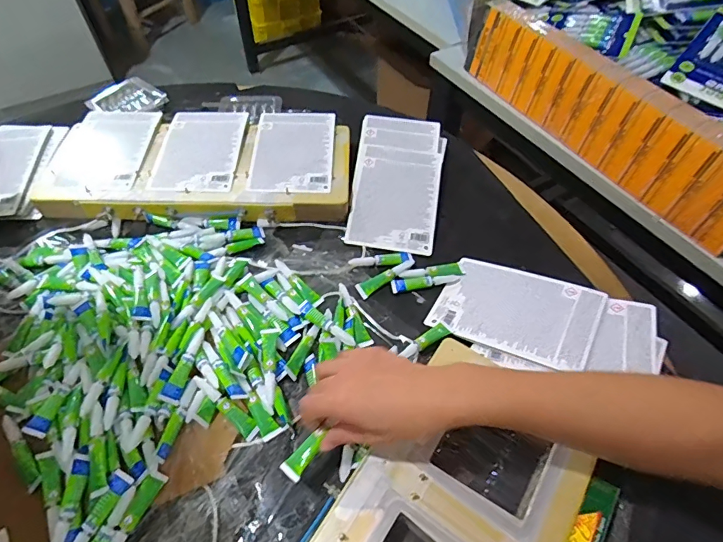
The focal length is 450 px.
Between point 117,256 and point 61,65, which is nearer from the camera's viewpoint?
point 117,256

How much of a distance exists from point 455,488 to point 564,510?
91 mm

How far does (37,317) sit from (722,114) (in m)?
0.914

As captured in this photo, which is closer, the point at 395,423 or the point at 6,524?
the point at 395,423

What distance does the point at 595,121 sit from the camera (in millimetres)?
663

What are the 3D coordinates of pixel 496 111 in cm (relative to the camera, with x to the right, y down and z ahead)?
(24.0, -28.4, 80.3)

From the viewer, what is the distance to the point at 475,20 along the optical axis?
2.671 feet

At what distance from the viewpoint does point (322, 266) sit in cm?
57.3

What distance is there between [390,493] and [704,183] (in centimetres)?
52.4

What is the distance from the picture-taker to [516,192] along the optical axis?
0.662 m

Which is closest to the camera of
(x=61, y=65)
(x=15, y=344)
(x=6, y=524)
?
(x=6, y=524)

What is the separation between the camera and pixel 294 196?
1.960ft

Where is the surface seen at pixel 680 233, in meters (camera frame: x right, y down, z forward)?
(0.422, -0.050, 0.609)

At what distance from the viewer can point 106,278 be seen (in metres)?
0.515

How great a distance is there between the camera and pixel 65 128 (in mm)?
671

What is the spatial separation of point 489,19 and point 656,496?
724 mm

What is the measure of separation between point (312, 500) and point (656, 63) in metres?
0.747

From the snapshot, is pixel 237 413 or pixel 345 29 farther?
pixel 345 29

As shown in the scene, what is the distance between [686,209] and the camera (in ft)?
1.931

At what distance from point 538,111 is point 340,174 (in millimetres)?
362

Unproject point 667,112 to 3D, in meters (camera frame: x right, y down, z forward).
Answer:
(0.392, -0.204, 0.585)

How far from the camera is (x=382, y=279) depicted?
21.75 inches

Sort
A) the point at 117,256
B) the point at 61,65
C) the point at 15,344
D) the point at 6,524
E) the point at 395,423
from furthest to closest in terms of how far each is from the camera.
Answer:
the point at 61,65, the point at 117,256, the point at 15,344, the point at 6,524, the point at 395,423
